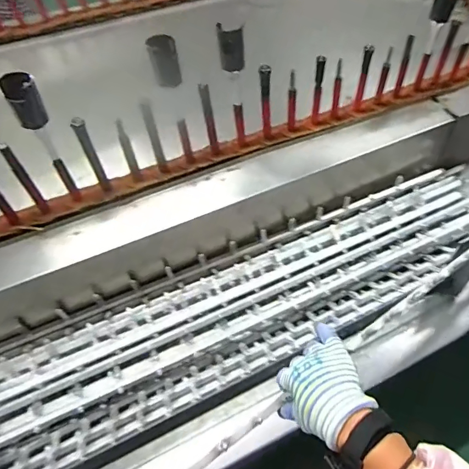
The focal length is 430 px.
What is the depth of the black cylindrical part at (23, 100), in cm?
59.6
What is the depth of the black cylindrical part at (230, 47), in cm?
68.9
